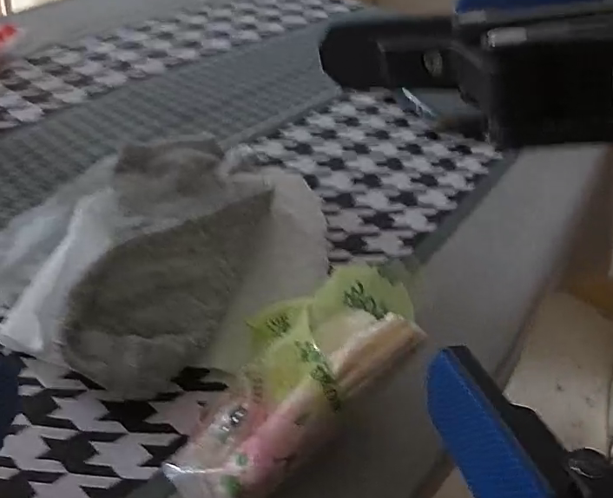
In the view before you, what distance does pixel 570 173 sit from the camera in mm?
317

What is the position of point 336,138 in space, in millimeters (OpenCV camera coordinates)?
(19, -66, 317)

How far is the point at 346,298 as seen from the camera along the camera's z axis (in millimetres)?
171

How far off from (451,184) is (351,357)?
176 millimetres

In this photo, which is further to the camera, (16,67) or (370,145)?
(16,67)

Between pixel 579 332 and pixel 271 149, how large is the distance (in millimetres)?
1189

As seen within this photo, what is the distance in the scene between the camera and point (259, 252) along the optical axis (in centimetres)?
20.9

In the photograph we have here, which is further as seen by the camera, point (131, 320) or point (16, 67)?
point (16, 67)

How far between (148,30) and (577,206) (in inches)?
15.35

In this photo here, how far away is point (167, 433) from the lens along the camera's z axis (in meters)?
0.164

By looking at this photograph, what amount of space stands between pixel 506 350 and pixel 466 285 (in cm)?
3.7

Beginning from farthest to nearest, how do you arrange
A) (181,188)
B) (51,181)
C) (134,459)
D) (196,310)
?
(51,181) > (181,188) > (196,310) > (134,459)

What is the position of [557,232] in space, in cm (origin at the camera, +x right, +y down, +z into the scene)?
(13.6, -0.6, 26.7)

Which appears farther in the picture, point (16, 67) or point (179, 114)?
point (16, 67)

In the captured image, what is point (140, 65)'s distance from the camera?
386mm

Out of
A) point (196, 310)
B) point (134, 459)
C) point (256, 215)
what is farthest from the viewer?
point (256, 215)

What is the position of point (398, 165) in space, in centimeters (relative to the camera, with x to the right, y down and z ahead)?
(5.4, -4.7, 30.1)

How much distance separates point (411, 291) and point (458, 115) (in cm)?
15.9

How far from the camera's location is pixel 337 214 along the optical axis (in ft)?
0.853

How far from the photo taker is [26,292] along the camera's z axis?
0.621 feet

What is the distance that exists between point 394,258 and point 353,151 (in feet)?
0.306

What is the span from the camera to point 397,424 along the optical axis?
17.5cm

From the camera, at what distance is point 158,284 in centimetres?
17.9
